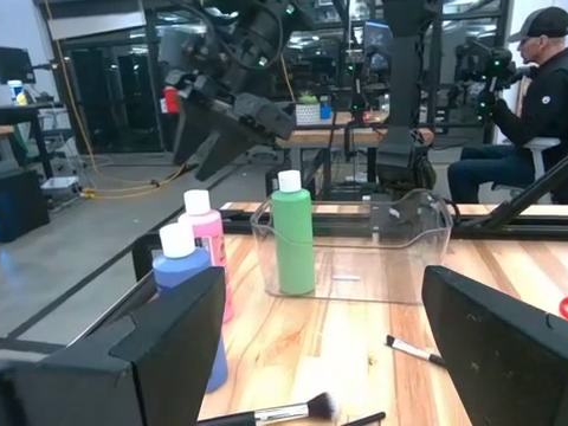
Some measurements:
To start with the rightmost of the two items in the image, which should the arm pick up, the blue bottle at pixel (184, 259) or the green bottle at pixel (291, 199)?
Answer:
The green bottle
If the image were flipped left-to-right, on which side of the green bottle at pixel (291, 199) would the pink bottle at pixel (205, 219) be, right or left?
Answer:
Right
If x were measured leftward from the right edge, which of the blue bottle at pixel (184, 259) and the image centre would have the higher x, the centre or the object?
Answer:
The object
